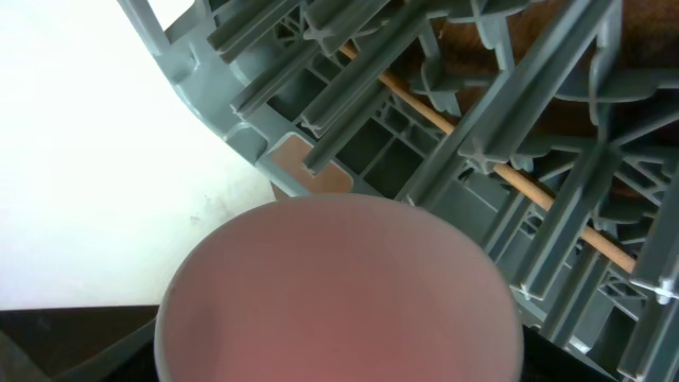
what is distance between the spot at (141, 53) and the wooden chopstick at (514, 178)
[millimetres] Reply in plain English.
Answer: My estimate is 330 mm.
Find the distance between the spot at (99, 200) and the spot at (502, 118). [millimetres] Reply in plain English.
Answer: Estimated: 445 mm.
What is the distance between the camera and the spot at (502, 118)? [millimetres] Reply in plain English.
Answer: I'd estimate 86 mm.
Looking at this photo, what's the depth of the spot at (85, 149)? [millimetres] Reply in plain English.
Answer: It's 335 mm away.
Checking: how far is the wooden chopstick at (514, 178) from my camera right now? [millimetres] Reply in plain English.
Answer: 185 mm.
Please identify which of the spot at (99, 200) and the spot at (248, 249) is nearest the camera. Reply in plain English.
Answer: The closer one is the spot at (248, 249).
